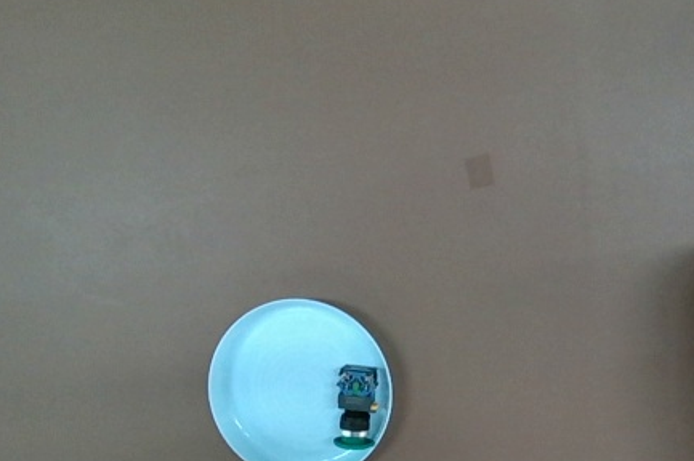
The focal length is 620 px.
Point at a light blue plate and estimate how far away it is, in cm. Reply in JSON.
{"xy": [276, 364], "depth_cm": 62.5}
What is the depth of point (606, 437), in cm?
60.7
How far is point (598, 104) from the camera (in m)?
0.572
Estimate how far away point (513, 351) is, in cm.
60.6
